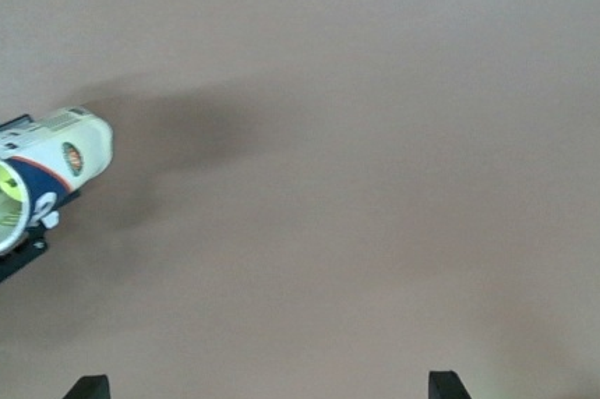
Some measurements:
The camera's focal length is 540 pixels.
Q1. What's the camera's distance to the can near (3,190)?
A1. 37.8 cm.

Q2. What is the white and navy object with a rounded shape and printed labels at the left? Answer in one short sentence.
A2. It is a cylindrical container, like a can.

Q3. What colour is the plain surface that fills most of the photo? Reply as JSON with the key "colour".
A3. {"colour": "beige-grey"}

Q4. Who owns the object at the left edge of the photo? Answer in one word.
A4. Unknown

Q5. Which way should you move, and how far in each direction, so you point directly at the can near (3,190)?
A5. 20.0 cm to the left and 3.2 cm up.

